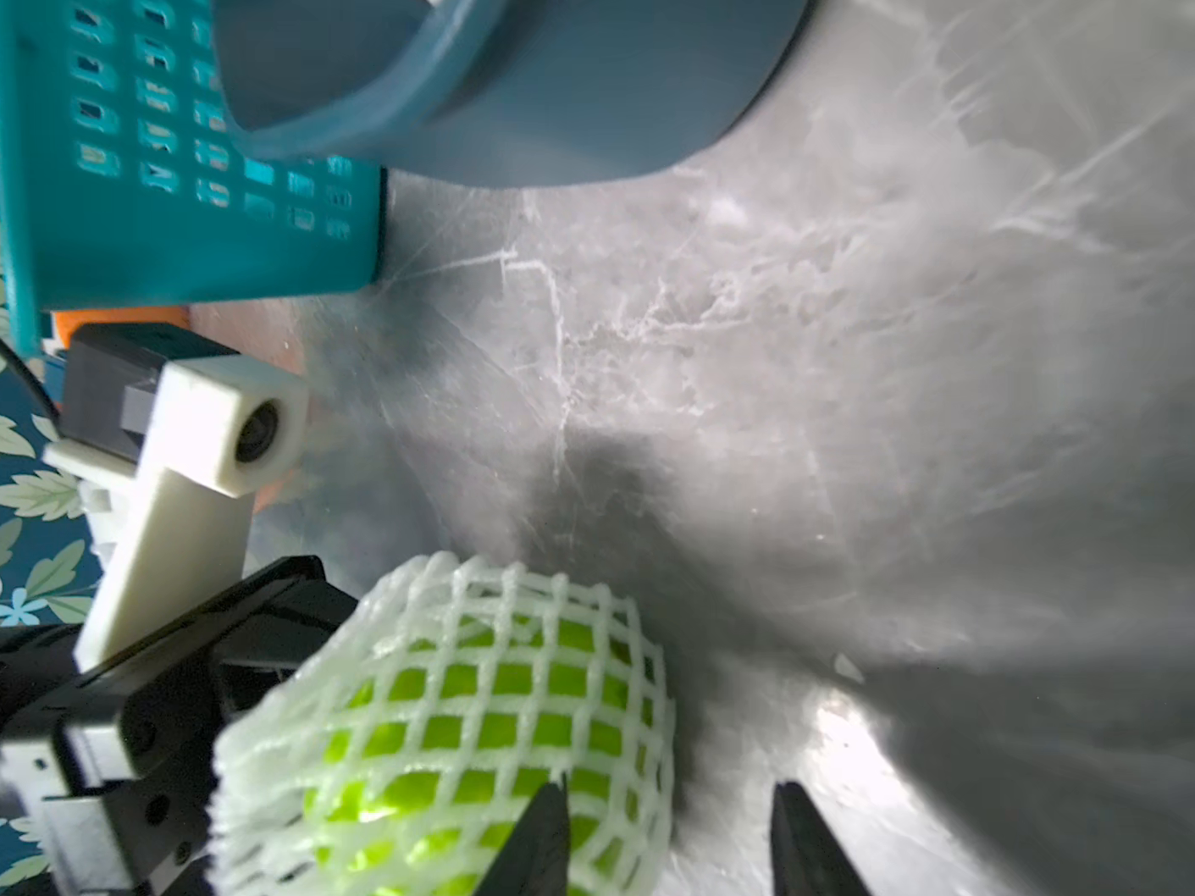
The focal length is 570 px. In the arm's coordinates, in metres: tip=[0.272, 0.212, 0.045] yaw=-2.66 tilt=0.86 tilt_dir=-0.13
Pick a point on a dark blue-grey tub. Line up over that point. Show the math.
Dark blue-grey tub: pixel (493, 91)
Where the gripper would land: (777, 742)
Offset right in the image ≈ -0.013 m
Offset up in the image ≈ 0.107 m
Image right, in the arm's axes = (cos(yaw), sin(yaw)) = (cos(-2.66), sin(-2.66)) = (-0.886, -0.463)
Image up, in the arm's axes = (-sin(yaw), cos(yaw)) = (0.463, -0.886)
Move = offset right × image right + offset up × image up = -0.013 × (-0.886, -0.463) + 0.107 × (0.463, -0.886) = (0.061, -0.089) m
New position = tip + move = (0.272, 0.212) + (0.061, -0.089) = (0.333, 0.123) m
Distance to move = √(0.061² + (-0.089)²) = 0.108 m
Lined up before the move (within 0.02 m)? 0.108 ≥ 0.02, so no
